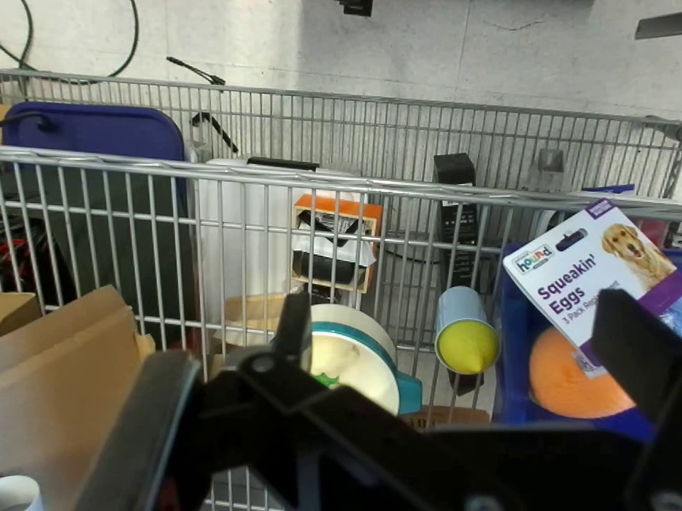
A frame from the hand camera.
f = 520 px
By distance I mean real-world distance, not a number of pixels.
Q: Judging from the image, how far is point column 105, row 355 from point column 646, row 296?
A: 17.0 in
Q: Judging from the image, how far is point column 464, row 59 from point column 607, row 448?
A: 40.6 in
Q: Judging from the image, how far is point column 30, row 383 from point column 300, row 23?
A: 33.6 in
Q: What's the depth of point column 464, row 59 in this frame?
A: 39.8 in
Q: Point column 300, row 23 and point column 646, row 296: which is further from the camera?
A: Point column 300, row 23
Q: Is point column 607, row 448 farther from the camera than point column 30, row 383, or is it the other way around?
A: Point column 30, row 383
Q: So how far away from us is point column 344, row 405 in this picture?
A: 3.7 in
